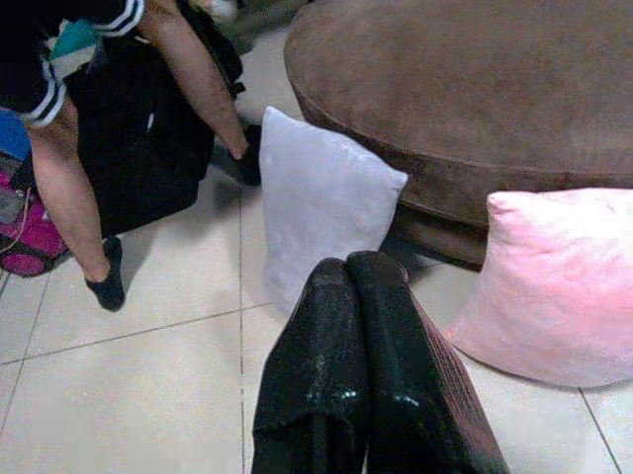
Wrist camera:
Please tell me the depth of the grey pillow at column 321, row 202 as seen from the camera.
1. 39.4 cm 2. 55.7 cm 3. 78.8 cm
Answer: 2.
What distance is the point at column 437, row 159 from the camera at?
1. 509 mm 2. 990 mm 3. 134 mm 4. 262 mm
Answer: 1.
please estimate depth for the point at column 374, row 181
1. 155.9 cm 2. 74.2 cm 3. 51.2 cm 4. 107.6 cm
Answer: 3.
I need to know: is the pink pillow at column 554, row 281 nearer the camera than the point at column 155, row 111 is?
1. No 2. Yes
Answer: 2.
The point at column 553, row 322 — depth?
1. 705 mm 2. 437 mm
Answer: 2.
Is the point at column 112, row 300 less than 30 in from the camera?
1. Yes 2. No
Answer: 2.
